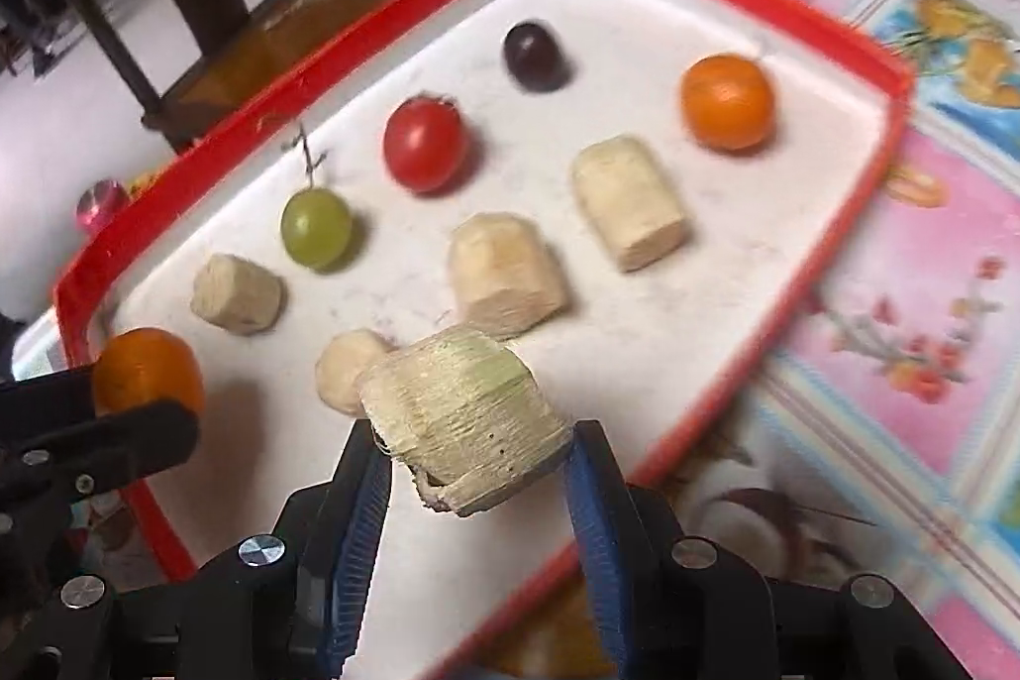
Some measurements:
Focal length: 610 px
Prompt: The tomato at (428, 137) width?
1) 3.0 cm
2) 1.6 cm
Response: 1

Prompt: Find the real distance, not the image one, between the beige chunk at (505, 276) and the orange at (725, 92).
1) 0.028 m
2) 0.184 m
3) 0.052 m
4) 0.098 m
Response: 4

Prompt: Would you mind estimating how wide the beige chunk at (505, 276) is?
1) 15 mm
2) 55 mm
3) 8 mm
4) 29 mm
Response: 4

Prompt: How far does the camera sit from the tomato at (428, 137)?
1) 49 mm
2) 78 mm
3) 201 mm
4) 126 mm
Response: 3

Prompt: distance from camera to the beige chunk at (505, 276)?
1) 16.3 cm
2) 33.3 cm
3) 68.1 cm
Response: 1

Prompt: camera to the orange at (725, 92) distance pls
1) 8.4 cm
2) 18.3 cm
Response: 2

